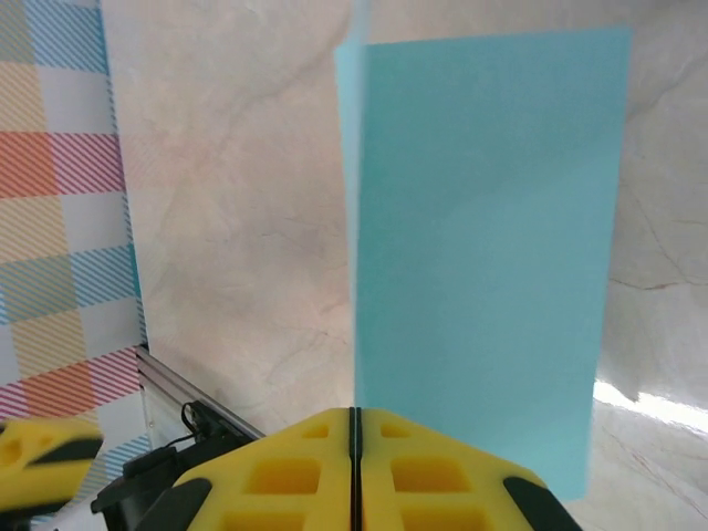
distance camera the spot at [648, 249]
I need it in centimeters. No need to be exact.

20cm

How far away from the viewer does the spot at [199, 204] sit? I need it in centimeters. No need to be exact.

49cm

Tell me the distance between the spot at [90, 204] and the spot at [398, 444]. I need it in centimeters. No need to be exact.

73cm

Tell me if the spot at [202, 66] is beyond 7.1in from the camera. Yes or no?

Yes

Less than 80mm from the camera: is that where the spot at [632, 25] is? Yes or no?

No

